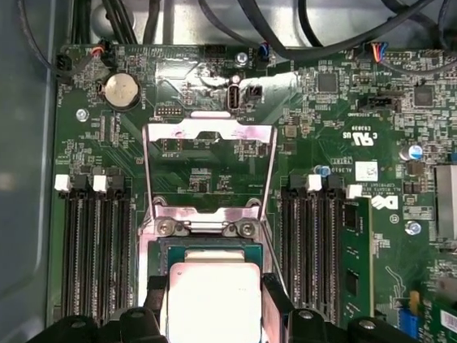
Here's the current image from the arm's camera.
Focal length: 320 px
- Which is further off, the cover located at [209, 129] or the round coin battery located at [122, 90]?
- The round coin battery is deeper.
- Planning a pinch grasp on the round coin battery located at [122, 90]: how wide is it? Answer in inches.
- Something like 0.9 in.
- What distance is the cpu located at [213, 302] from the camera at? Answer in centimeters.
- Depth: 14.7 cm.
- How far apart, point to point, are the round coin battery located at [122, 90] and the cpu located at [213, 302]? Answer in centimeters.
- Straight line: 12.3 cm.
